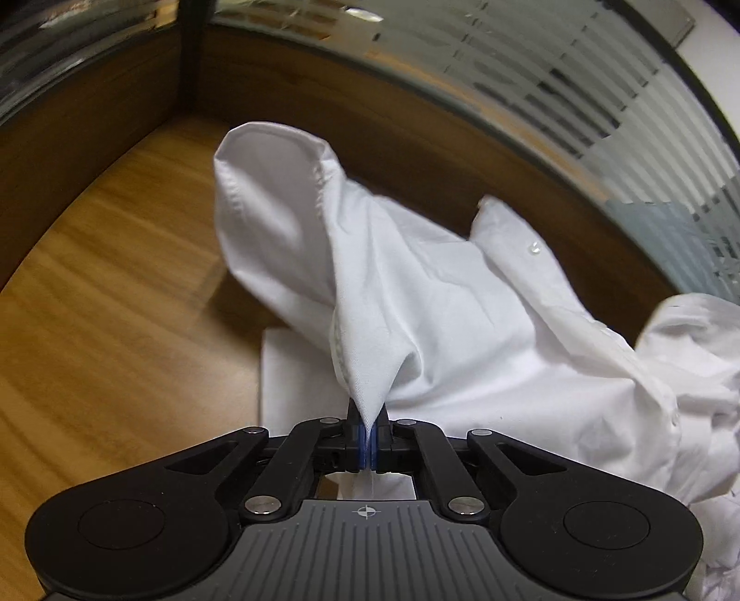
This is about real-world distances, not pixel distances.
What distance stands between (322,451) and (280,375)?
0.570 feet

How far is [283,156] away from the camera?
17.5cm

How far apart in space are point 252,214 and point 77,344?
0.213 meters

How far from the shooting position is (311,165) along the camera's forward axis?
0.174 m

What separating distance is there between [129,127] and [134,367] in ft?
1.032

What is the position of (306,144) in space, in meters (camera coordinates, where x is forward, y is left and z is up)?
(0.170, 0.036, 0.094)

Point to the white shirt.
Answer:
(444, 324)

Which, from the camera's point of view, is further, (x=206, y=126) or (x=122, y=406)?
(x=206, y=126)

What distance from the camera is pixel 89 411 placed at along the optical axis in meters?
0.204

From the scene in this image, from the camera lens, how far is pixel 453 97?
0.336 meters

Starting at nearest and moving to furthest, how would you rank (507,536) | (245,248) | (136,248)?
(507,536) < (245,248) < (136,248)

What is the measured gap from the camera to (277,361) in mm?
273

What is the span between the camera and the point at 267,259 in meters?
0.202

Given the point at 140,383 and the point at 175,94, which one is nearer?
the point at 140,383

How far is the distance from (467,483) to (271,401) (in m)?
0.208

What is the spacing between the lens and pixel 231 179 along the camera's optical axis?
0.594ft

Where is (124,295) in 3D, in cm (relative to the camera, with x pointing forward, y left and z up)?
(25.9, 22.9, 1.9)

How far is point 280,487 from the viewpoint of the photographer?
6.9 centimetres
